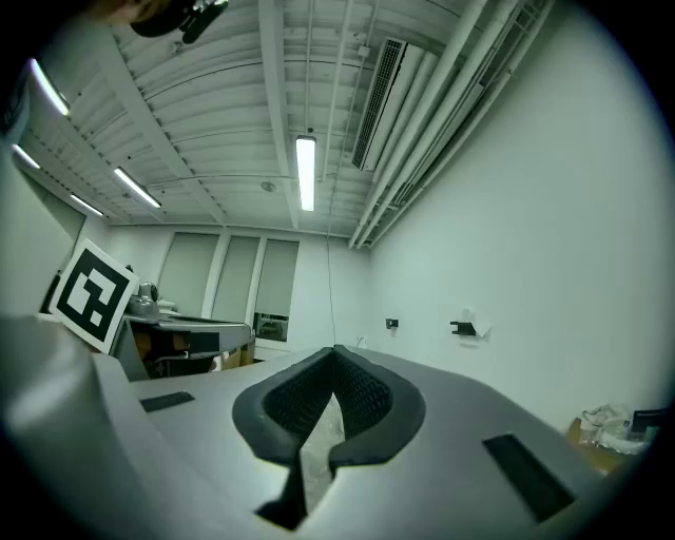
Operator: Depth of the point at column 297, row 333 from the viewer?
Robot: Its depth is about 269.4 centimetres.
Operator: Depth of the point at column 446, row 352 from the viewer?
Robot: Its depth is about 105.8 centimetres.
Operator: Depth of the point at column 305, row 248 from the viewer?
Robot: Its depth is about 313.8 centimetres.
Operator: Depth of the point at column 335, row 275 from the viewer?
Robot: Its depth is about 305.0 centimetres.
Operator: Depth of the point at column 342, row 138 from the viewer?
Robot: Its depth is about 141.0 centimetres.
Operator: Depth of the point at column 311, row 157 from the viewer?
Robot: Its depth is about 135.8 centimetres.
